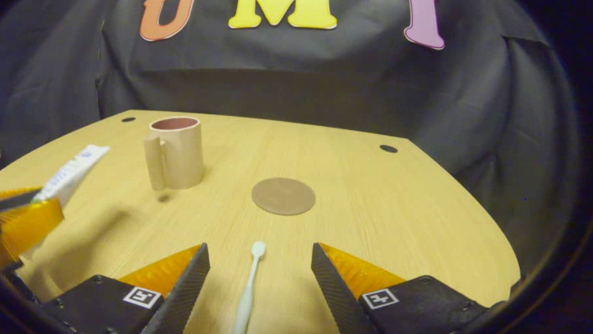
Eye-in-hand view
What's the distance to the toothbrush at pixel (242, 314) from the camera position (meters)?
Approximately 0.128 meters
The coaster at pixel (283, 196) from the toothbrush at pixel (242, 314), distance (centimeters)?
Approximately 20.7 centimeters
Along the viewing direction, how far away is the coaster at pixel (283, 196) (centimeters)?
Approximately 31.3 centimeters
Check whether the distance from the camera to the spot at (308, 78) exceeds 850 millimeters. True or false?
False
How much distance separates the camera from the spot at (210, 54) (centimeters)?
Approximately 59.0 centimeters
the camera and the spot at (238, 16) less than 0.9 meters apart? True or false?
True
